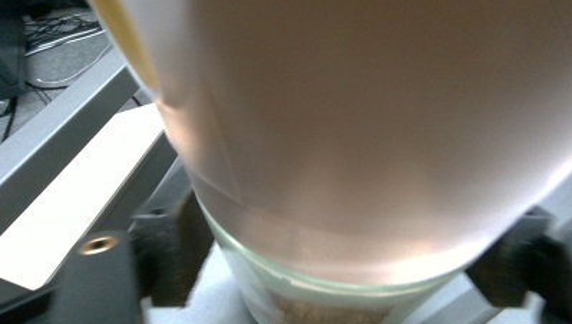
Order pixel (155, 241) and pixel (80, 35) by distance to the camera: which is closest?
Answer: Pixel (155, 241).
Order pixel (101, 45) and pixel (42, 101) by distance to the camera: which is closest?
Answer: Pixel (42, 101).
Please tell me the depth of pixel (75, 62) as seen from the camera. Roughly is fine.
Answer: 6 feet.
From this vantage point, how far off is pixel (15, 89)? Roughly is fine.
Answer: 5 feet.
